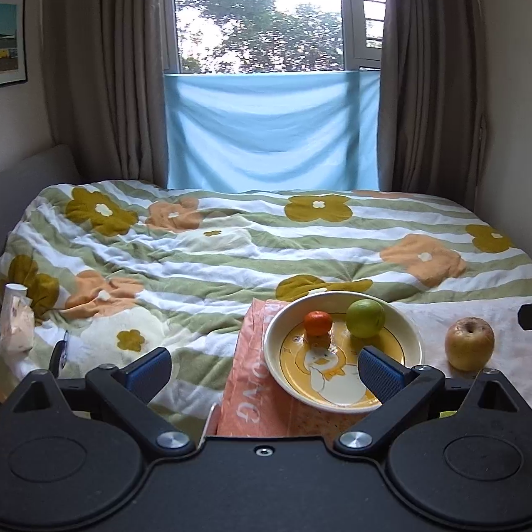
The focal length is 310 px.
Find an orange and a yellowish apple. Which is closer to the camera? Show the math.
Orange: at (317, 322), depth ≈ 40.5 cm
Yellowish apple: at (470, 337), depth ≈ 32.4 cm
Compare the depths: 32.4 < 40.5
Closer to the camera: yellowish apple
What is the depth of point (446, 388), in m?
0.087
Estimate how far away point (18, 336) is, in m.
0.616
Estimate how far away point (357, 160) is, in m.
1.580
